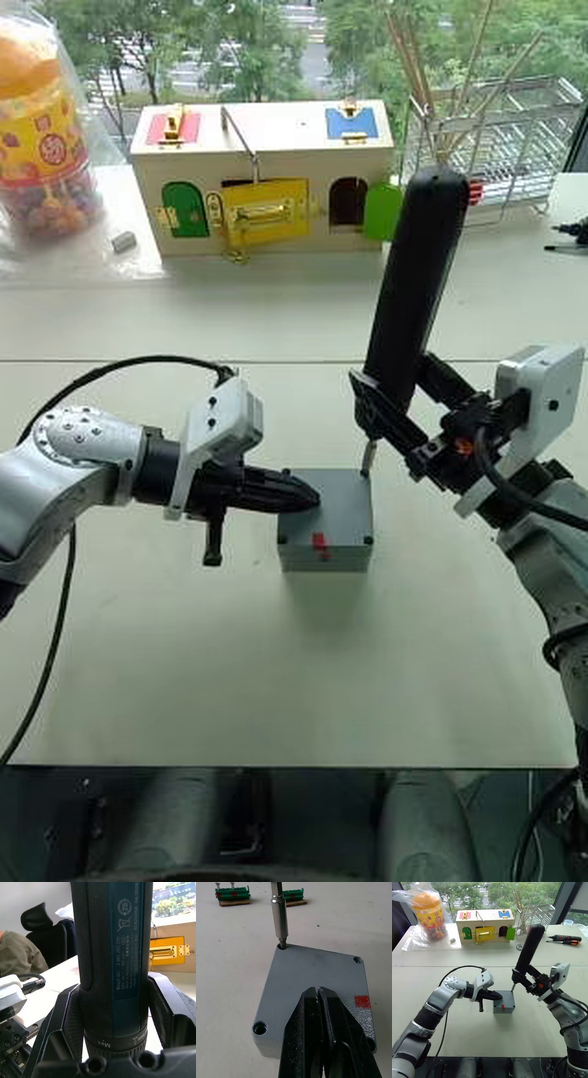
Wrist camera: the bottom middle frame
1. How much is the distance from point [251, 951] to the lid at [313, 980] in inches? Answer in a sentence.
In the real scene, point [251, 951] and the lid at [313, 980] are separated by 4.4 inches, point to point.
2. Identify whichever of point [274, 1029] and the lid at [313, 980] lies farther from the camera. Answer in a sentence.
Of point [274, 1029] and the lid at [313, 980], the camera is farther from the lid at [313, 980].
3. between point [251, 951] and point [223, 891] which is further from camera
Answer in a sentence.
Between point [223, 891] and point [251, 951], the one that lies farther from the camera is point [223, 891].
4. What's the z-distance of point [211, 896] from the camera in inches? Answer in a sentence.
In this image, the depth of point [211, 896] is roughly 9.9 inches.
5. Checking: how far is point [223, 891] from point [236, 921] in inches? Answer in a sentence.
Measured in 3D, the distance from point [223, 891] to point [236, 921] is 2.1 inches.
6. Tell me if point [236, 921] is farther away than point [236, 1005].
yes
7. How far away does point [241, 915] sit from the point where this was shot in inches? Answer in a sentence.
The z-distance from the camera to point [241, 915] is 9.2 inches.
